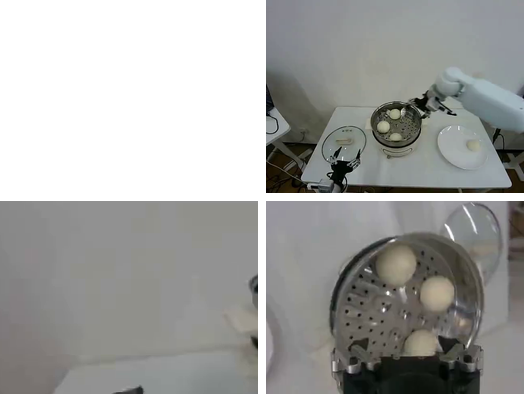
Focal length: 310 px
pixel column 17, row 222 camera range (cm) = 72.9
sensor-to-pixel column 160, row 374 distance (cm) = 66.3
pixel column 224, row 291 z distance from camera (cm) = 67.7
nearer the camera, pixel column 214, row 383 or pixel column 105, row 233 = pixel column 214, row 383
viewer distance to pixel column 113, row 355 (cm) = 77.8
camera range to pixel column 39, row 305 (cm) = 77.7
